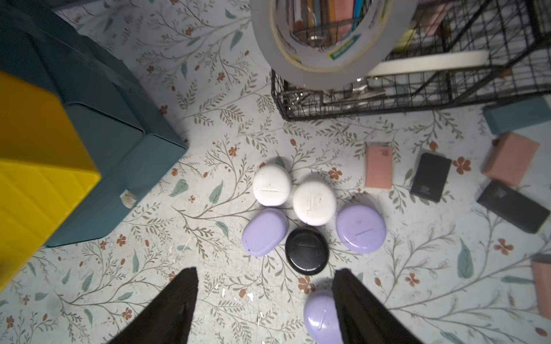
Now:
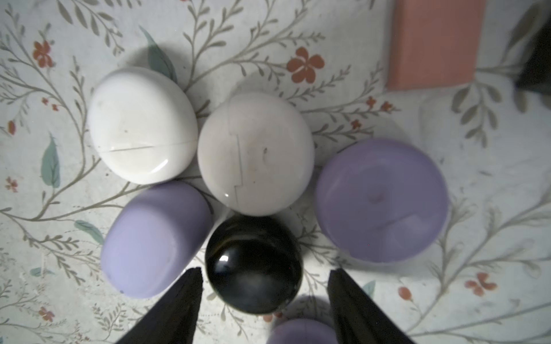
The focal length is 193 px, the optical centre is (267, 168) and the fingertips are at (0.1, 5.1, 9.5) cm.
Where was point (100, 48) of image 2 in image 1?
[256, 153]
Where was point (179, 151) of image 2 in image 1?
[286, 195]
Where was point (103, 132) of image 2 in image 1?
[260, 183]
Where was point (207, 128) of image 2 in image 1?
[299, 188]
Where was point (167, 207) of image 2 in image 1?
[279, 215]
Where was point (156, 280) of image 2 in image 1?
[267, 245]
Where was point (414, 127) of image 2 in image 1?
[376, 201]
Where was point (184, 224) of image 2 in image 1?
[284, 224]
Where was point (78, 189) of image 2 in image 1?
[225, 206]
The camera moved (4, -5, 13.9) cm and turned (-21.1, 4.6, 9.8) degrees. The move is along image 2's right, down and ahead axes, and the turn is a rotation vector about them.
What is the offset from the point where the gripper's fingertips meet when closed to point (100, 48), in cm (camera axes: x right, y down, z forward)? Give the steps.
Same point in image 1: (256, 153)
Lens distortion: small
Corrected for the turn = (256, 153) rotated by (21.1, -4.6, -9.8) degrees = (229, 80)
Shift in x = 229 - 100 = 129 px
Pixels from centre = 229 - 267 = -38 px
Depth = (focal length * move right - pixels from centre * move ahead) / shift = (193 * 4 - (-38) * 13.9) / 129 = (772 - (-528.2)) / 129 = 1300.2 / 129 = 10.1 cm
Right of the camera: about -8.8 cm
Down from the camera: about -5.9 cm
From the fingertips = (right, down, depth) - fingertips = (-8.8, -5.9, 10.1) - (0.1, 5.1, 9.5) = (-8.9, -11.0, 0.6) cm
Between the fingers? no
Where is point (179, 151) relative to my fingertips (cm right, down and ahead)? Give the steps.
Same point in image 1: (286, 195)
Lens distortion: small
Corrected for the turn = (286, 195) rotated by (21.1, -4.6, -9.8) degrees = (269, 121)
Shift in x = 269 - 179 = 90 px
Pixels from centre = 269 - 267 = 2 px
Depth = (focal length * move right - pixels from centre * move ahead) / shift = (193 * 4 - 2 * 13.9) / 90 = (772 - 27.8) / 90 = 744.2 / 90 = 8.3 cm
Right of the camera = (x - centre x) * depth / focal length = (179 - 267) * 8.3 / 193 = -3.8 cm
Down from the camera = (y - centre y) * depth / focal length = (151 - 168) * 8.3 / 193 = -0.7 cm
From the fingertips = (right, down, depth) - fingertips = (-3.8, -0.7, 8.3) - (0.1, 5.1, 9.5) = (-3.9, -5.8, -1.2) cm
Between the fingers? no
